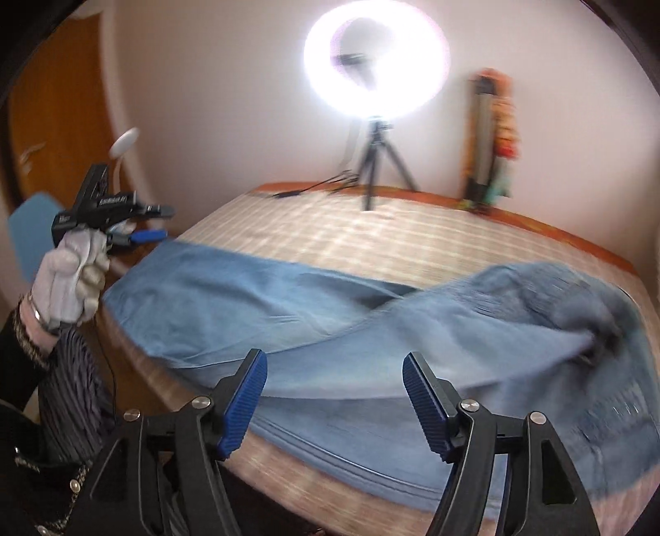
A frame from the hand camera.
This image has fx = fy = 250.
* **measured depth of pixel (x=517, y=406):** 183 mm
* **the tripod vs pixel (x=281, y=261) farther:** The tripod
